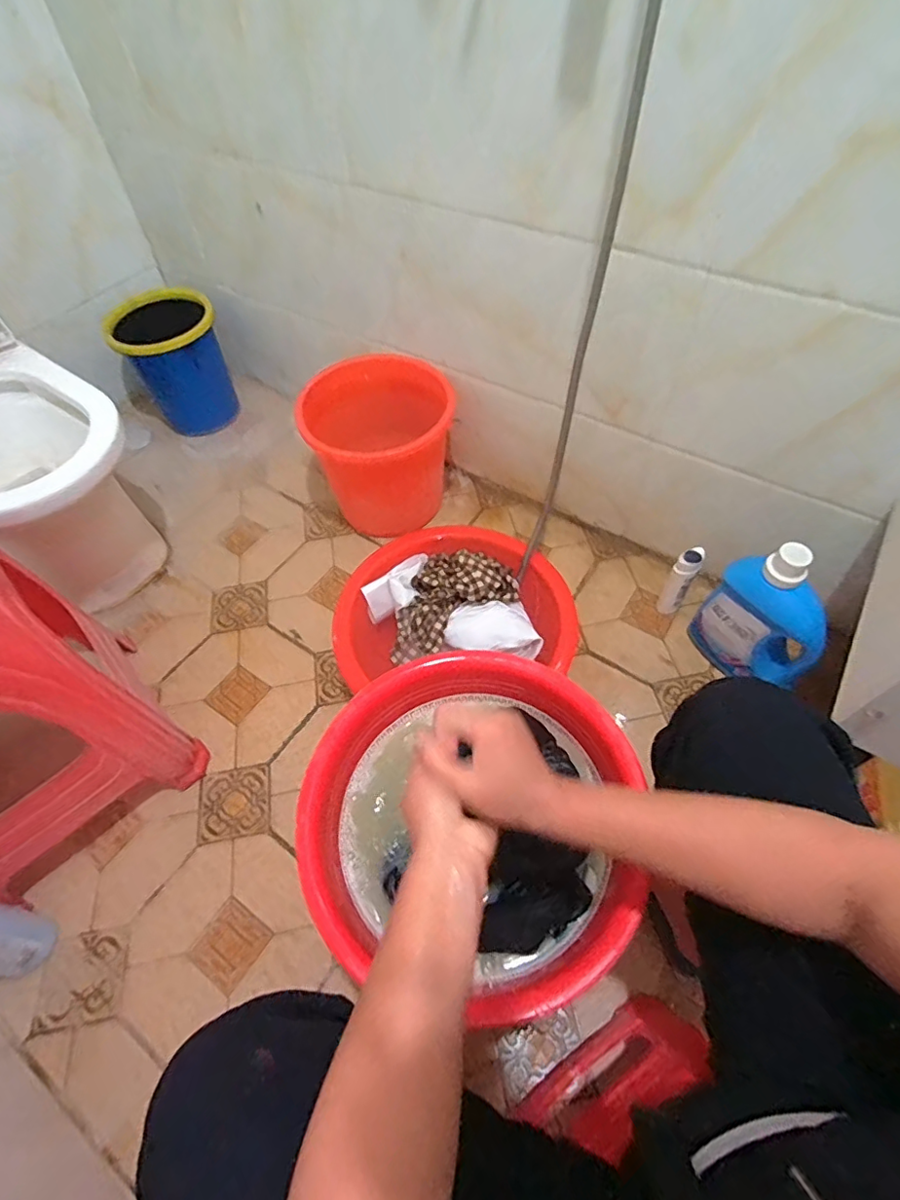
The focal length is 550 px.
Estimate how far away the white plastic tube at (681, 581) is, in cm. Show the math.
Endpoints: (699, 546), (660, 613)
Actual size ≈ 15.2 cm
Size in the image = √((699 − 660)² + (613 − 546)²) = 78 px
Distance = focal length × actual size ÷ size in the image = 550 × 15.2 ÷ 78 = 107.2 cm
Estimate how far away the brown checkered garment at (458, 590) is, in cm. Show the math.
Endpoints: (392, 658), (516, 578)
Actual size ≈ 27.3 cm
Size in the image = √((516 − 392)² + (658 − 578)²) = 148 px
Distance = focal length × actual size ÷ size in the image = 550 × 27.3 ÷ 148 = 101.5 cm
